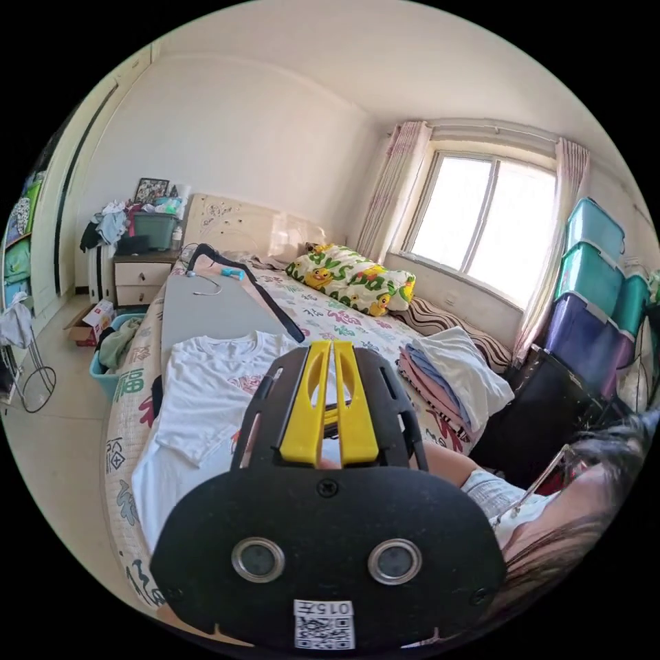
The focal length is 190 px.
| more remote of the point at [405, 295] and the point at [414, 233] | The point at [414, 233]. |
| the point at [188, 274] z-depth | 3.9 ft. |
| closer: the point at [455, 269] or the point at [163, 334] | The point at [163, 334]. |
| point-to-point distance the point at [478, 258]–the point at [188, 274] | 9.5 ft. |
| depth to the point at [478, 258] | 5.7 ft. |
